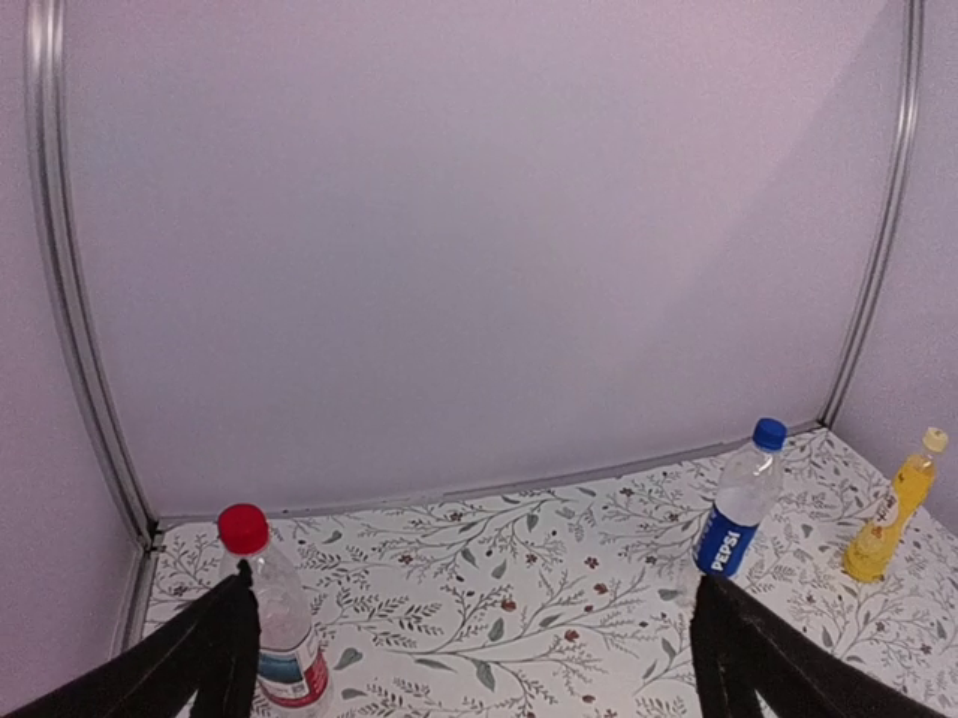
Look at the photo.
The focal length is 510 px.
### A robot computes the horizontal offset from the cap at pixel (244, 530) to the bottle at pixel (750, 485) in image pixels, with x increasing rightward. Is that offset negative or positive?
Positive

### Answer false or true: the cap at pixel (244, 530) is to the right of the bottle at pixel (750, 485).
False

